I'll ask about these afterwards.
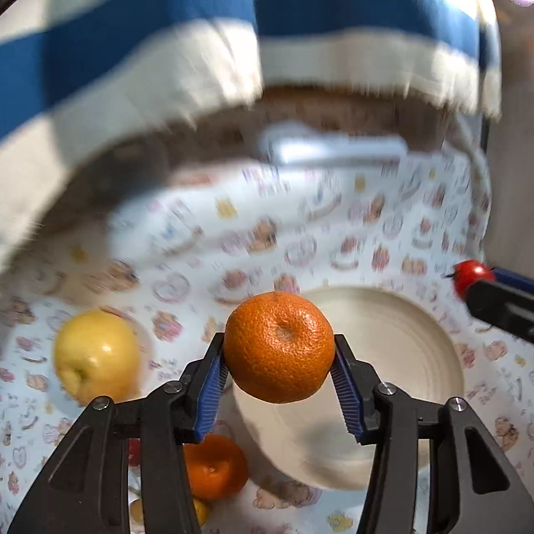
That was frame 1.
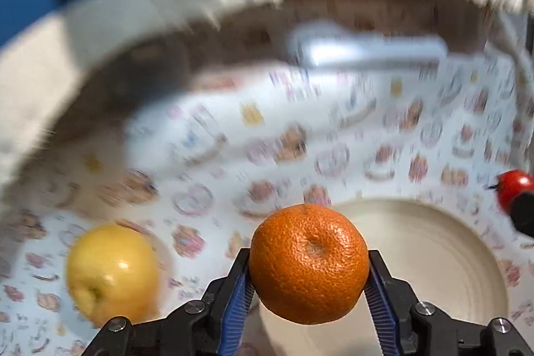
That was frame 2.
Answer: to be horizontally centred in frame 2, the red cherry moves left.
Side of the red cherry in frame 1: right.
